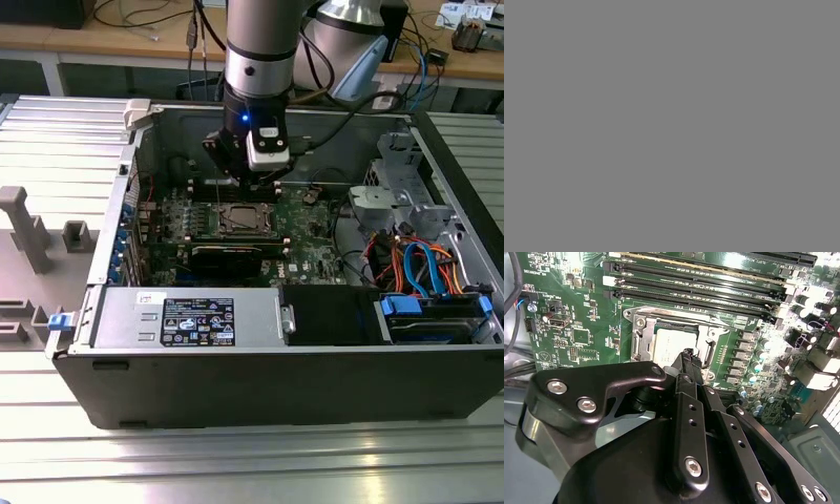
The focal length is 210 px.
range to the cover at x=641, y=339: 200 mm
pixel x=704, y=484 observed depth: 62 mm
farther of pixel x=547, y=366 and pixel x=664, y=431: pixel x=547, y=366
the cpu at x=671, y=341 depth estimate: 201 mm
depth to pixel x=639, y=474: 64 mm
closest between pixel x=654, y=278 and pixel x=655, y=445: pixel x=655, y=445
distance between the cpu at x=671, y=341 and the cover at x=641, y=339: 28 mm
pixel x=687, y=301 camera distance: 186 mm
